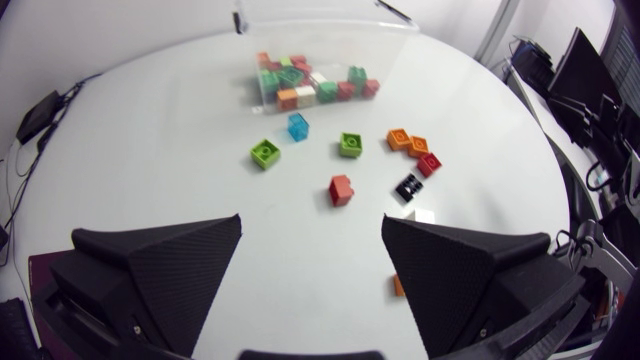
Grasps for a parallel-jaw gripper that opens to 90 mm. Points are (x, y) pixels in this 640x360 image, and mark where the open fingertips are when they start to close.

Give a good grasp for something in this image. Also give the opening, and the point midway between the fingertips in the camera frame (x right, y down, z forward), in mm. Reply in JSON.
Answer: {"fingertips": [[322, 194], [355, 193]], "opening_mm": 47, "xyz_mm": [40, 43, 309]}

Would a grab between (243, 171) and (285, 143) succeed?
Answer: Yes

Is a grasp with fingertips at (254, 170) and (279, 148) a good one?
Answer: Yes

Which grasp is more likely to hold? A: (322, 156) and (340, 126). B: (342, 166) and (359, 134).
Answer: B

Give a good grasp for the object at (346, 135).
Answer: [[331, 146], [365, 150]]

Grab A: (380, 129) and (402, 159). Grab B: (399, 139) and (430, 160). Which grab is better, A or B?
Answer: A

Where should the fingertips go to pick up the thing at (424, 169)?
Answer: [[407, 164], [412, 133]]

